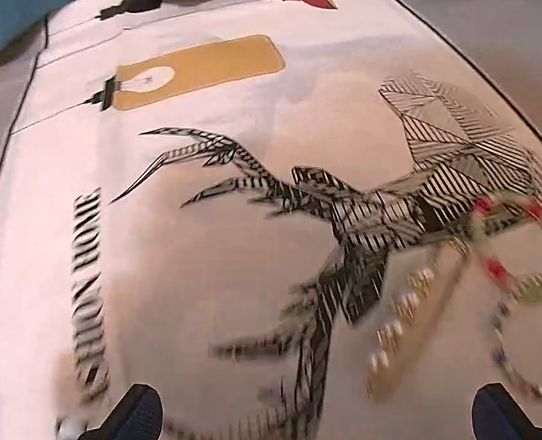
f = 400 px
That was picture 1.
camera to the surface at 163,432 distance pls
approximately 12.0 cm

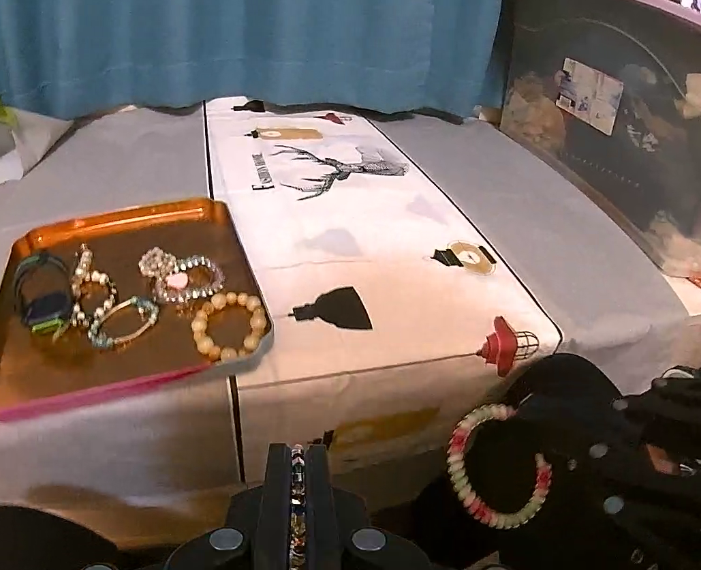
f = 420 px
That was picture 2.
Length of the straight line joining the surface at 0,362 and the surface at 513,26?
approximately 110.9 cm

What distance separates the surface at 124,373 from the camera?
approximately 28.1 cm

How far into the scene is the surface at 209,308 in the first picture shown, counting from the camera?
approximately 14.7 cm

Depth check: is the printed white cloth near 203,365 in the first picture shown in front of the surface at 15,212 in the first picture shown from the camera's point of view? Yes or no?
yes

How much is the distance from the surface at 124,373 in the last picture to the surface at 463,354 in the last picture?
approximately 28.1 cm

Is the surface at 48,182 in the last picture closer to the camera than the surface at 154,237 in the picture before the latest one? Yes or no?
no

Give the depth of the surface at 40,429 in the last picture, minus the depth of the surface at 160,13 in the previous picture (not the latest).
-8.1 cm

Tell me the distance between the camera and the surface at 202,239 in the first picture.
approximately 16.6 cm

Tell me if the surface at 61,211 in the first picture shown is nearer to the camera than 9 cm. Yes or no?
no

